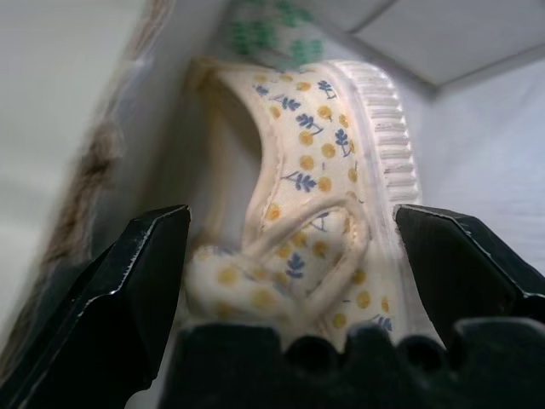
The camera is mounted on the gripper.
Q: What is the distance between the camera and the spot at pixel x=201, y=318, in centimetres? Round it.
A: Depth: 8 centimetres.
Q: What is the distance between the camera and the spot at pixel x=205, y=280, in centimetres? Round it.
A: Depth: 8 centimetres.
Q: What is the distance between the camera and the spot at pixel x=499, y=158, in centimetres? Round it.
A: Depth: 13 centimetres.
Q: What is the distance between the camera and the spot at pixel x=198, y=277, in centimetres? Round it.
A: Depth: 8 centimetres.
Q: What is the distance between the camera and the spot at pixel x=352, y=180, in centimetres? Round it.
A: Depth: 11 centimetres.
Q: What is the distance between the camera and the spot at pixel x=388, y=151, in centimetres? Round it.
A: Depth: 11 centimetres.
